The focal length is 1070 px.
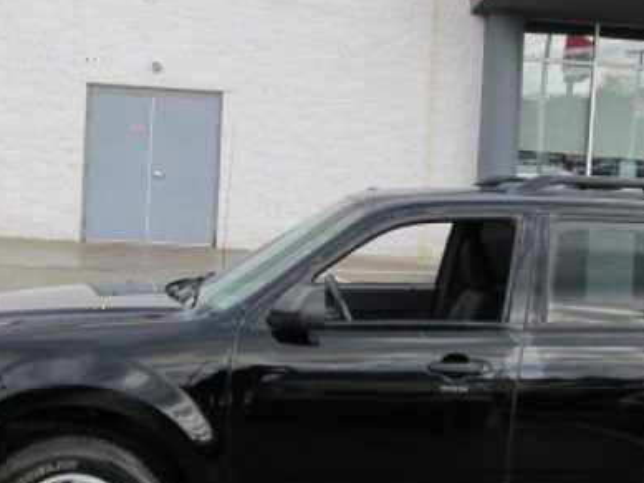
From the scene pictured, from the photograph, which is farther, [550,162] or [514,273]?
[550,162]

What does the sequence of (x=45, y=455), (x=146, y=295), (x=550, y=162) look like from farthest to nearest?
1. (x=550, y=162)
2. (x=146, y=295)
3. (x=45, y=455)

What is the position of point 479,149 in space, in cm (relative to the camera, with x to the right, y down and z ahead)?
(247, -144, 1659)

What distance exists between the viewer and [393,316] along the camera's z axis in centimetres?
533

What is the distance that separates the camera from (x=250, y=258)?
193 inches

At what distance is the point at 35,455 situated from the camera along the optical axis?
403cm

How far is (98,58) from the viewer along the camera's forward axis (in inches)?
668

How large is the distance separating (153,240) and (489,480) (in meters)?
13.7

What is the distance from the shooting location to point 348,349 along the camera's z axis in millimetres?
4093

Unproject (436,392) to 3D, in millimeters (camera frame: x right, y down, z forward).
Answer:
(436, 577, 4054)

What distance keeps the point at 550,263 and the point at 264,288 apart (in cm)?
115

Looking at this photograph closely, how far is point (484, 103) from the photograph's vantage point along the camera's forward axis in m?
16.4

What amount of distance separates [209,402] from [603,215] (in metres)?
1.74

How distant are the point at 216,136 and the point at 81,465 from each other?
13.4m

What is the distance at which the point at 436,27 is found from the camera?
662 inches

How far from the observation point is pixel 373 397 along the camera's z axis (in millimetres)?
4056

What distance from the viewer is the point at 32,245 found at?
1653 cm

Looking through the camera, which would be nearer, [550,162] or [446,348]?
[446,348]

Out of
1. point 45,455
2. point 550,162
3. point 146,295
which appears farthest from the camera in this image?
point 550,162

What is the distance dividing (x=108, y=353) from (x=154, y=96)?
13.5m

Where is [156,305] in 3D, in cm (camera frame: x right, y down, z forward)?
(-68, 26, 449)

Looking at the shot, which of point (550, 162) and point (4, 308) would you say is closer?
point (4, 308)

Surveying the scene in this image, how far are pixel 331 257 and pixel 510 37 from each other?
42.1 feet
